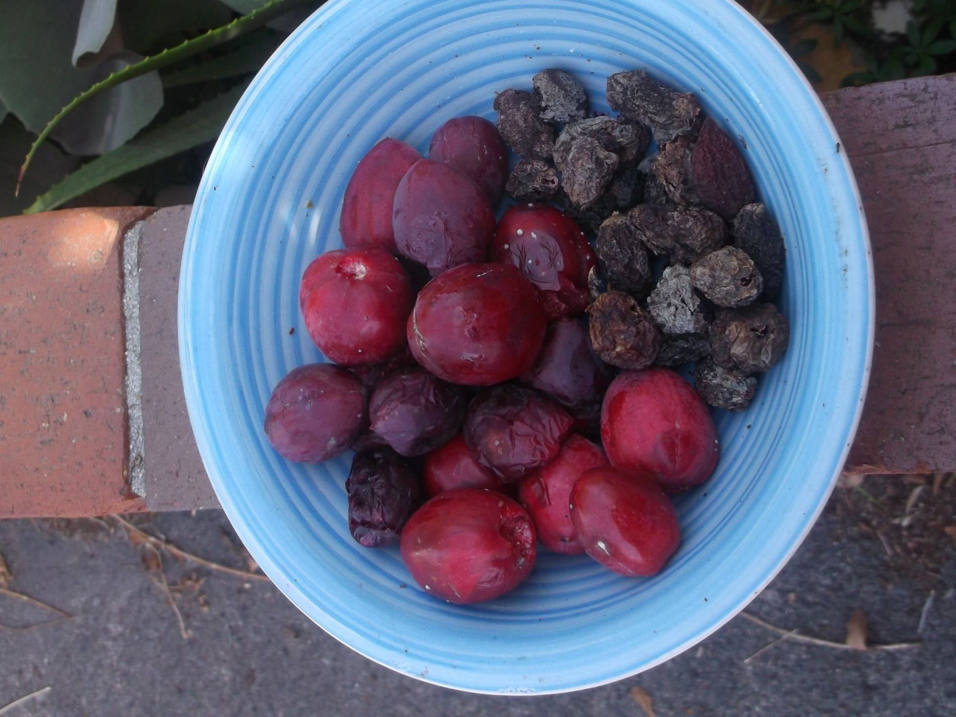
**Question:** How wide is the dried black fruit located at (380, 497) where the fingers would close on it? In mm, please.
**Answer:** 19

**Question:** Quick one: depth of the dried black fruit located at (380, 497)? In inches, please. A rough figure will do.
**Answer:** 11

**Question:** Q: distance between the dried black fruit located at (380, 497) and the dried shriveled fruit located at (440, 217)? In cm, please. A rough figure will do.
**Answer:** 7

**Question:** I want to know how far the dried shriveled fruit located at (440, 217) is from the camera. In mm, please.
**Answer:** 290

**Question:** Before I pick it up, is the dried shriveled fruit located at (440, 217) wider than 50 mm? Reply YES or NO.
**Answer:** NO

